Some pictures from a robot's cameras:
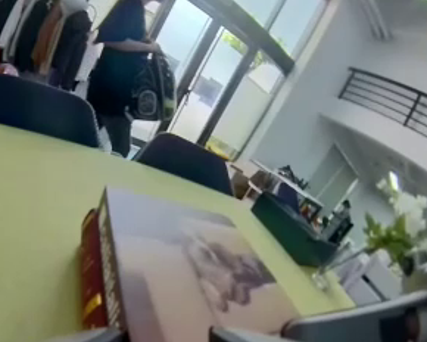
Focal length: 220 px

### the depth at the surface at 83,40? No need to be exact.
1.9 m.

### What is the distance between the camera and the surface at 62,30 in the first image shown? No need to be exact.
1.8 m.

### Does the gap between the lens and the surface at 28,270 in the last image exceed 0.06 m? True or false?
True.

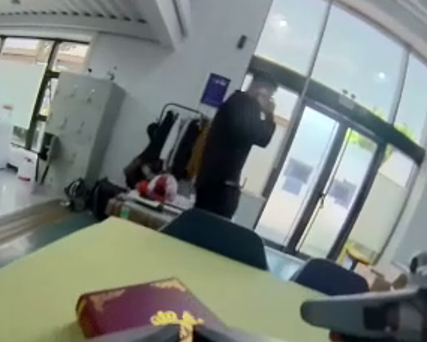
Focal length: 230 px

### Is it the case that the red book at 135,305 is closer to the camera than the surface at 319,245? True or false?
True.

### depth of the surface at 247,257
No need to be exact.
0.7 m.

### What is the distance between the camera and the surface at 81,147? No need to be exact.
2.7 m.

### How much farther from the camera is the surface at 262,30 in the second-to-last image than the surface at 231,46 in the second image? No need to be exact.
0.5 m.

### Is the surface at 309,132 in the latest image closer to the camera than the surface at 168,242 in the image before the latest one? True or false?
False.

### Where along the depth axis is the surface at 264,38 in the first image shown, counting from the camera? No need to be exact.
3.7 m.

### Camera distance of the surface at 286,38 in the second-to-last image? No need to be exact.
4.0 m.

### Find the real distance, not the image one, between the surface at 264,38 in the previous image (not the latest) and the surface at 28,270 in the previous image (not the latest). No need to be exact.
4.4 m.

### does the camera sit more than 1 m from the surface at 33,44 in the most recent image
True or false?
True.

